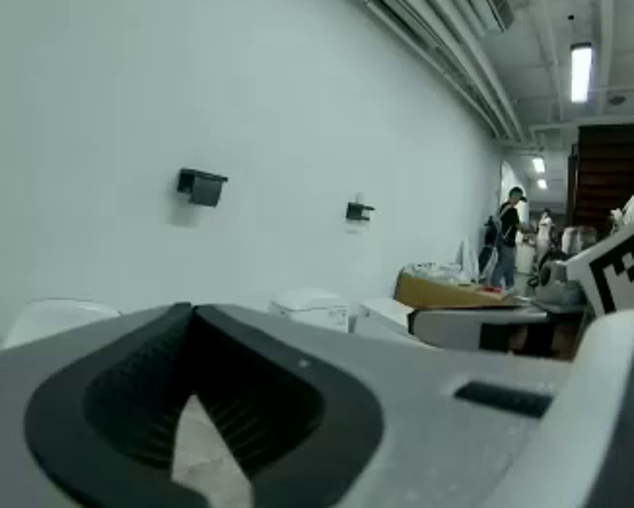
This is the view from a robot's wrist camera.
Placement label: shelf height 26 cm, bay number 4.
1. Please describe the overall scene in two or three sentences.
The photograph shows an indoor space with a large pale wall, on which two small black fixtures are mounted, and pipes running along the ceiling. A grey and black piece of equipment fills the foreground, with white containers and a brown box behind it. In the background on the right, a person in a dark top stands near a cluttered area beneath bright ceiling lights.
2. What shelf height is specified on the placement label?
26 cm
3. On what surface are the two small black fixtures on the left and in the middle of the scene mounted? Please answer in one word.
Wall
4. Taking the spot at pixel (246, 156) as the closer one, how much farther is the spot at pixel (382, 224)? (Unit: metres) Just the number.
0.99
5. what is distance of the spot at pixel (277, 228) to the camera
(Unit: metres) Just the number.
1.52
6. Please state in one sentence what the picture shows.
The picture shows a cluttered indoor workspace seen from behind a grey and black device, with a pale wall on the left and a person standing in the background on the right.
7. Depth reading at the point located at (59, 316)? (Unit: metres) Just the number.
0.64
